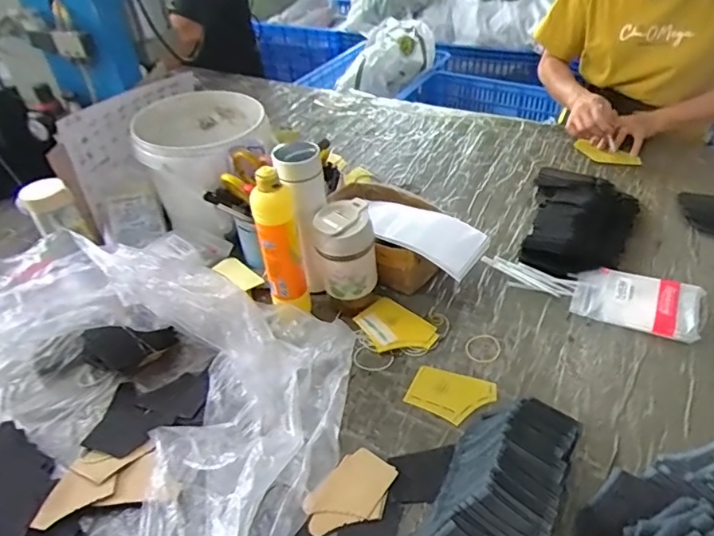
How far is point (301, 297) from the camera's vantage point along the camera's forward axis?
0.76 meters

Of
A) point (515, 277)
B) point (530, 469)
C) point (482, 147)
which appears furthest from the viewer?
point (482, 147)

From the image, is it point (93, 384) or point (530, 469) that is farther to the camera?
point (93, 384)

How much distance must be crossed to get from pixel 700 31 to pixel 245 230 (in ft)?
3.14

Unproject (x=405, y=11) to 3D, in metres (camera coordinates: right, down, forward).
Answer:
(0.219, -1.148, 2.350)

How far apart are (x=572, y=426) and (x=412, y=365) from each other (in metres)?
0.21

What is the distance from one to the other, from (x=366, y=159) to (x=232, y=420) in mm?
671

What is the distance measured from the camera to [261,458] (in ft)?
1.71

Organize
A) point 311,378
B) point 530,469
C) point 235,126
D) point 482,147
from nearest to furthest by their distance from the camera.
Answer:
point 530,469, point 311,378, point 235,126, point 482,147

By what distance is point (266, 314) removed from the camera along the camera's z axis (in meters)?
0.71

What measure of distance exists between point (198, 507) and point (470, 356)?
37.1cm

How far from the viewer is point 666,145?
1057 millimetres

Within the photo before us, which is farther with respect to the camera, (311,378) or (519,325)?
(519,325)

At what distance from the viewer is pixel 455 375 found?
0.68m

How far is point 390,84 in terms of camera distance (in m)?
1.97

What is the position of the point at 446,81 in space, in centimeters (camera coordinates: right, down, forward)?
(32.6, -67.4, 188.5)

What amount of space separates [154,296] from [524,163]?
77.6 centimetres

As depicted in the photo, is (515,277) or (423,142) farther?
(423,142)

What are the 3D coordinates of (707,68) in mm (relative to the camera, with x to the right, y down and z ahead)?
(724, -413, 1031)

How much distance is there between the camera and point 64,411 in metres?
0.67

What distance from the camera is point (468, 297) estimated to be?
79.0 cm

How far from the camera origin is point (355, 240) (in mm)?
697

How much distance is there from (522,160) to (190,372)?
0.76m
